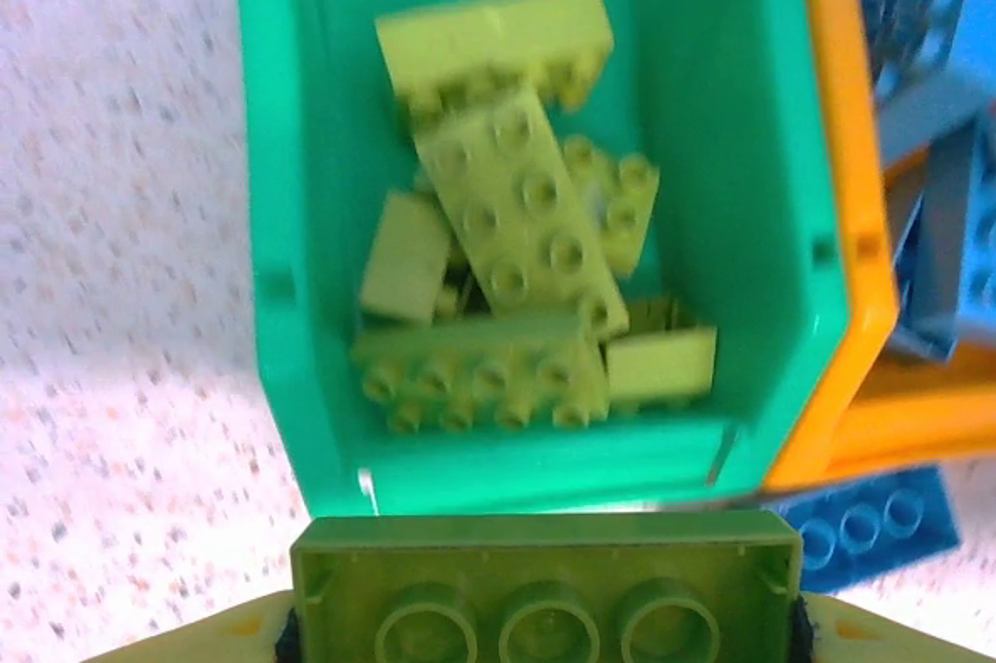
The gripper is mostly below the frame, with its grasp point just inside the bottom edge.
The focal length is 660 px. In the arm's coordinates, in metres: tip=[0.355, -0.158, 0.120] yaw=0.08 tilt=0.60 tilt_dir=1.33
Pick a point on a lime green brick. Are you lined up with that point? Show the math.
Lime green brick: at (509, 373)
Going straight down, the gripper lands at: (546, 633)
Gap right in the picture ≈ 0.005 m, ignoring height (the point only appears left of the landing spot because of the viewpoint)
Gap up in the picture ≈ 0.046 m
Picture right, in the arm's axes = (cos(yaw), sin(yaw)) = (cos(0.08), sin(0.08)) = (0.997, 0.080)
Picture up, in the arm's axes = (-sin(yaw), cos(yaw)) = (-0.080, 0.997)
Move = gap right × picture right + gap up × picture up = 0.005 × (0.997, 0.080) + 0.046 × (-0.080, 0.997) = (0.001, 0.046) m
Target = tip + move = (0.355, -0.158) + (0.001, 0.046) = (0.356, -0.112) m
Distance to move = √(0.001² + 0.046²) = 0.046 m
Lined up (within 0.02 m)? 0.046 ≥ 0.02, so no
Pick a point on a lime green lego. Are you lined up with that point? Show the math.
Lime green lego: at (528, 235)
Going straight down, the gripper lands at: (546, 633)
Gap right in the picture ≈ 0.008 m, ignoring height (the point only appears left of the landing spot because of the viewpoint)
Gap up in the picture ≈ 0.079 m
Picture right, in the arm's axes = (cos(yaw), sin(yaw)) = (cos(0.08), sin(0.08)) = (0.997, 0.080)
Picture up, in the arm's axes = (-sin(yaw), cos(yaw)) = (-0.080, 0.997)
Move = gap right × picture right + gap up × picture up = 0.008 × (0.997, 0.080) + 0.079 × (-0.080, 0.997) = (0.002, 0.079) m
Target = tip + move = (0.355, -0.158) + (0.002, 0.079) = (0.357, -0.079) m
Distance to move = √(0.002² + 0.079²) = 0.079 m
Lined up (within 0.02 m)? 0.079 ≥ 0.02, so no
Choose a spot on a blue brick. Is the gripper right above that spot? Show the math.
Blue brick: at (946, 49)
Going straight down, the gripper lands at: (546, 633)
Gap right in the picture ≈ 0.113 m
Gap up in the picture ≈ 0.127 m
Picture right, in the arm's axes = (cos(yaw), sin(yaw)) = (cos(0.08), sin(0.08)) = (0.997, 0.080)
Picture up, in the arm's axes = (-sin(yaw), cos(yaw)) = (-0.080, 0.997)
Move = gap right × picture right + gap up × picture up = 0.113 × (0.997, 0.080) + 0.127 × (-0.080, 0.997) = (0.103, 0.136) m
Target = tip + move = (0.355, -0.158) + (0.103, 0.136) = (0.458, -0.022) m
Distance to move = √(0.103² + 0.136²) = 0.171 m
Lined up (within 0.02 m)? 0.171 ≥ 0.02, so no
